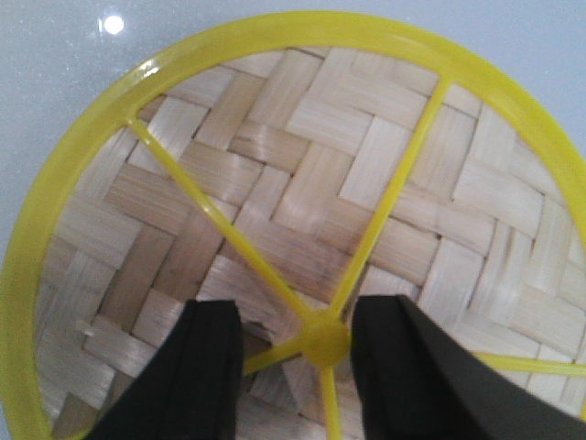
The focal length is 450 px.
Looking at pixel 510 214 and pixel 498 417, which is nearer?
pixel 498 417

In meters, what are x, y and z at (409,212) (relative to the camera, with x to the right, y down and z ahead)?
(0.039, 0.001, 0.146)

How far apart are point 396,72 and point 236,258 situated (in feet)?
0.280

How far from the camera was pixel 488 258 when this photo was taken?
5.83 inches

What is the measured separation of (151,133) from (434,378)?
0.119m

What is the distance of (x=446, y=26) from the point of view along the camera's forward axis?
0.617ft

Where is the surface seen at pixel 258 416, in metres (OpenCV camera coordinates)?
(-0.010, 0.063, 0.138)

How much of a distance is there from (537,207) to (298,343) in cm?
9.4

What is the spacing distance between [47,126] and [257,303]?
113 mm

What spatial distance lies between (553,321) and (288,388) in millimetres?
92

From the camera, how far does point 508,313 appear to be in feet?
0.485

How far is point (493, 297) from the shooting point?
0.147m

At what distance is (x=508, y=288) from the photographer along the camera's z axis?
0.149m

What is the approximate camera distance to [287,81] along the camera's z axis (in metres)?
0.157

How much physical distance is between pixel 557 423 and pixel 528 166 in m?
0.113

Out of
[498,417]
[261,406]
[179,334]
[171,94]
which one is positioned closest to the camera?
[498,417]

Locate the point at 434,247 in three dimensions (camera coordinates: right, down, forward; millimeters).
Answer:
(46, 12, 145)

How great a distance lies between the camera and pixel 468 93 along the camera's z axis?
161 millimetres

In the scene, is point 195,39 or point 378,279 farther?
point 195,39

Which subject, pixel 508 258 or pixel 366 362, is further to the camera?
pixel 508 258

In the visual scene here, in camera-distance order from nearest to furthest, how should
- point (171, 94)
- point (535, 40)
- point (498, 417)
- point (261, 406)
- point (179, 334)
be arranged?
point (498, 417) → point (179, 334) → point (261, 406) → point (171, 94) → point (535, 40)

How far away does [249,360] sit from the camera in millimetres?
137

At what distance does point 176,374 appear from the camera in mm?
84
